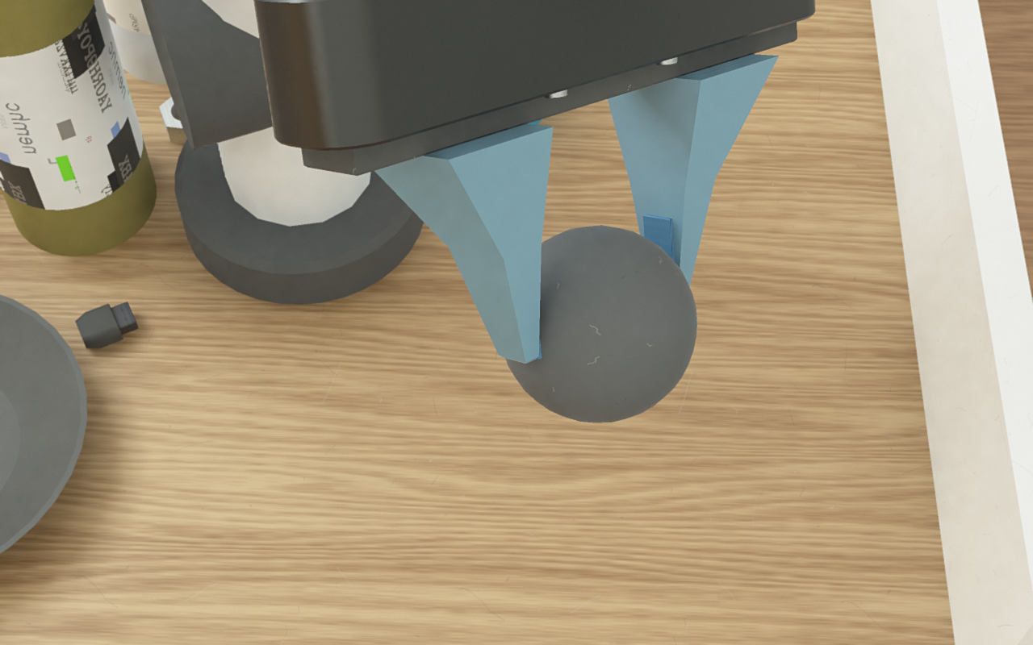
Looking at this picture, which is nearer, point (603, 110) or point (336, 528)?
point (336, 528)

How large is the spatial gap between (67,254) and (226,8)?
21.9 cm

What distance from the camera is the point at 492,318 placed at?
0.328m

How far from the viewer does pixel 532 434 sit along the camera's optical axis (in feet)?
2.479

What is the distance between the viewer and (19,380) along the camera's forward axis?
0.759m

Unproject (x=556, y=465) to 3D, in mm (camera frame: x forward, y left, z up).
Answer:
(747, -19, -68)

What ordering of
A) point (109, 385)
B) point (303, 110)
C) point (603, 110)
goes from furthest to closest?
point (603, 110) → point (109, 385) → point (303, 110)

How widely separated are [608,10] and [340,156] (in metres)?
0.066

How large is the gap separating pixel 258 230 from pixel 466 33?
0.503 meters

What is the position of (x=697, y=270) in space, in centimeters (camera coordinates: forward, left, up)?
(81.0, -9.4, 2.7)

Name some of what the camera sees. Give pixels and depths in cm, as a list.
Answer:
- ball (608, 326): 32.7 cm

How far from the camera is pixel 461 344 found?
783 mm

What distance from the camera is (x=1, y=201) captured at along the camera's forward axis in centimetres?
82.8

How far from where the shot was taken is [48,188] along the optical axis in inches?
29.97

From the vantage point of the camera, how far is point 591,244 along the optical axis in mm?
336

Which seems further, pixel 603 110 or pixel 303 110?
pixel 603 110

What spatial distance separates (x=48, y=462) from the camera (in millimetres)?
727

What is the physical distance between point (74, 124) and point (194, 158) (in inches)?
3.22
